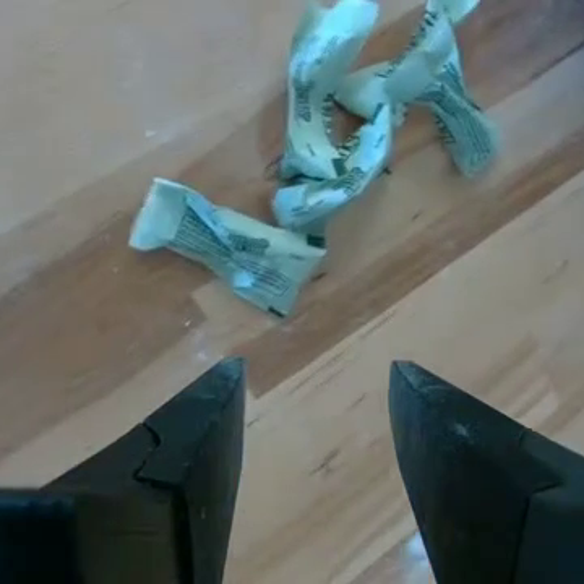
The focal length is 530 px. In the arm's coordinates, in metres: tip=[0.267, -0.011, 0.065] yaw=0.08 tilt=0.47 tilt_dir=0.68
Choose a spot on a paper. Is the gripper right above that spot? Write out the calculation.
Paper: at (260, 257)
Going straight down, the gripper lands at: (227, 337)
Offset right in the image ≈ 0.008 m
Offset up in the image ≈ 0.026 m
Image right, in the arm's axes = (cos(yaw), sin(yaw)) = (cos(0.08), sin(0.08)) = (0.997, 0.080)
Image up, in the arm's axes = (-sin(yaw), cos(yaw)) = (-0.080, 0.997)
Move = offset right * image right + offset up * image up = 0.008 * (0.997, 0.080) + 0.026 * (-0.080, 0.997) = (0.006, 0.027) m
New position = tip + move = (0.267, -0.011) + (0.006, 0.027) = (0.273, 0.016) m
Length of the move = sqrt(0.006^2 + 0.027^2) = 0.028 m
Lined up (within 0.02 m)? 0.028 >= 0.02, so no
